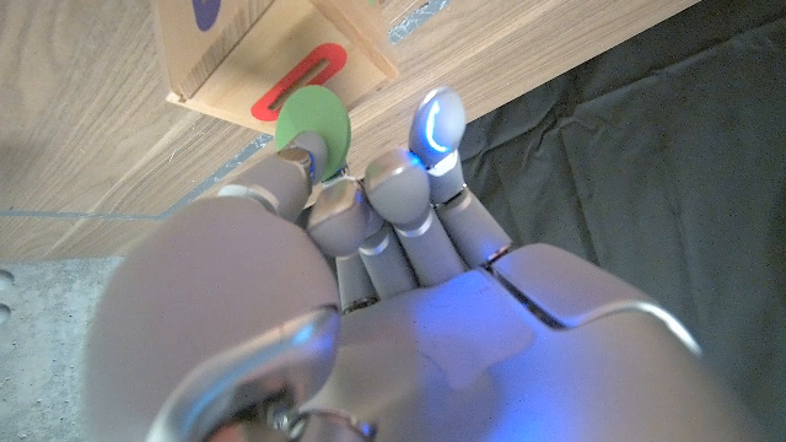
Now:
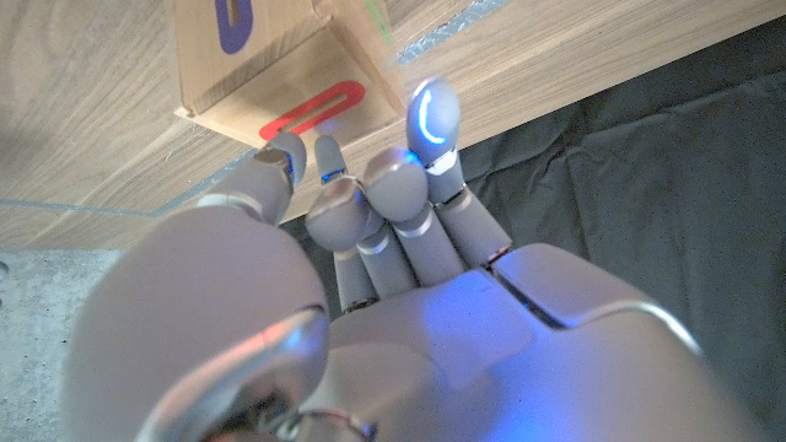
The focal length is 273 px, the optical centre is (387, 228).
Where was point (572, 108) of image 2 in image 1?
[563, 77]
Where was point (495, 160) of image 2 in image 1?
[490, 137]
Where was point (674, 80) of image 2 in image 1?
[664, 41]
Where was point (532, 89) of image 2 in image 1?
[520, 62]
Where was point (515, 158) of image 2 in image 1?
[509, 134]
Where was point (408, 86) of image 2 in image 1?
[396, 69]
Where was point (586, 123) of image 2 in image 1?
[577, 91]
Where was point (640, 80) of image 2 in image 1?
[629, 44]
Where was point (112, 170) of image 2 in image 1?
[119, 174]
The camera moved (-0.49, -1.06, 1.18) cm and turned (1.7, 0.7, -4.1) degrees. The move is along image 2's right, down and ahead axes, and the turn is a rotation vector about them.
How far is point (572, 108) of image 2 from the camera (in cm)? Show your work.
Same point in image 1: (563, 77)
Lens distortion: small, but non-square pixels can throw off triangulation
Depth ~ 45.4 cm
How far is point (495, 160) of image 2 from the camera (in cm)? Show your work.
Same point in image 1: (490, 137)
Lens distortion: small
With the camera's turn undone = (490, 137) rotated by (-1.7, -0.7, 4.1) degrees = (491, 154)
Shift in y = 154 - 160 = -6 px, too small to triangulate
Depth ~ 50.4 cm
